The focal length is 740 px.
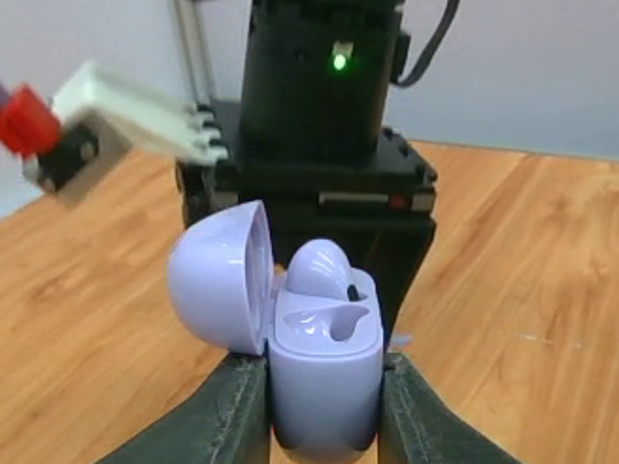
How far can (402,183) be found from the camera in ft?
0.921

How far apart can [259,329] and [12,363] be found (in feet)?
1.483

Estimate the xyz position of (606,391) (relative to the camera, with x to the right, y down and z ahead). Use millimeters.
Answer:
(176, 94, 426)

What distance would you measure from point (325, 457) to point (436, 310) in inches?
15.83

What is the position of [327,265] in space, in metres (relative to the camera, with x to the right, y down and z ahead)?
(0.004, 0.007, 0.145)

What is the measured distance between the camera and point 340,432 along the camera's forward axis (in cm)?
12.3

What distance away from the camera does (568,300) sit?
50.9 centimetres

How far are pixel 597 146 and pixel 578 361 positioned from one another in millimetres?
407

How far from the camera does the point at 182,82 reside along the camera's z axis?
1.003 metres

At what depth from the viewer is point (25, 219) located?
0.735 m

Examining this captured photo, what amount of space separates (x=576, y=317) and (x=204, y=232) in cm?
41.5

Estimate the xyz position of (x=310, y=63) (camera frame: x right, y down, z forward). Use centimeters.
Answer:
(0.0, -5.9, 26.2)

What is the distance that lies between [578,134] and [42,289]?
0.566m

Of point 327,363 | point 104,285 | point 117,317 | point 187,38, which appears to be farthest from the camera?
point 187,38

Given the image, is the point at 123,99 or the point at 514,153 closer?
the point at 123,99

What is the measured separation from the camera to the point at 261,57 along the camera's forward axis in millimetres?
271

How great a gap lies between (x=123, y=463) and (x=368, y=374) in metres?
0.049

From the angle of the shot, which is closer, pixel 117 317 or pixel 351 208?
pixel 351 208

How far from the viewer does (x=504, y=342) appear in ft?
1.572

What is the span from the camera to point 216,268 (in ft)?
0.408

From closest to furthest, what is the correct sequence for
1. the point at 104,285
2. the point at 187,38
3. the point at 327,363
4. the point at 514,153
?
the point at 327,363 < the point at 104,285 < the point at 514,153 < the point at 187,38

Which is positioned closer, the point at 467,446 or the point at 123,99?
the point at 467,446

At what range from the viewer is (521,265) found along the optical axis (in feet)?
1.825
